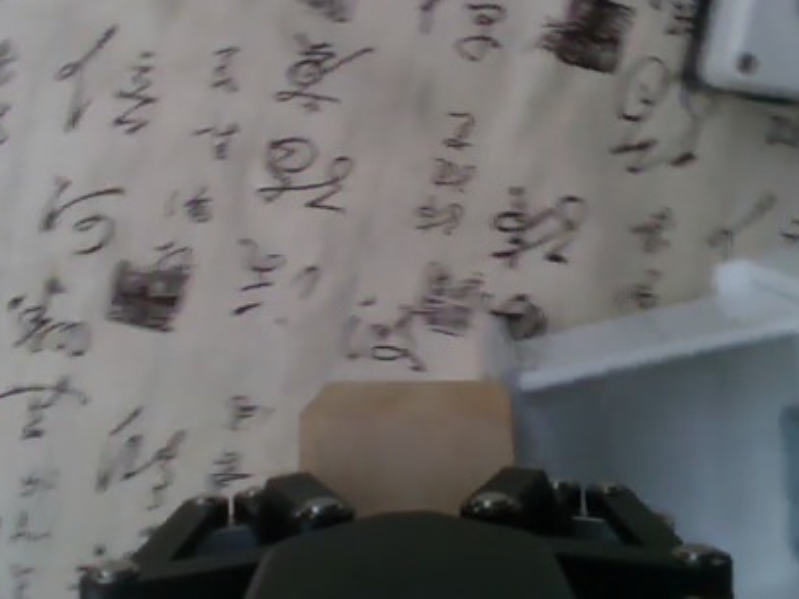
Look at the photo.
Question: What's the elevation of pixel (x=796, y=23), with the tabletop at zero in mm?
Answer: 45

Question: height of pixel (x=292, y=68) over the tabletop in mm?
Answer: 0

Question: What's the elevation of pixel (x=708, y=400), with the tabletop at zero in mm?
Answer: 16

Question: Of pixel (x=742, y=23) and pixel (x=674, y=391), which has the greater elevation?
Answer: pixel (x=742, y=23)

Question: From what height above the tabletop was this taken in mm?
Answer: 388

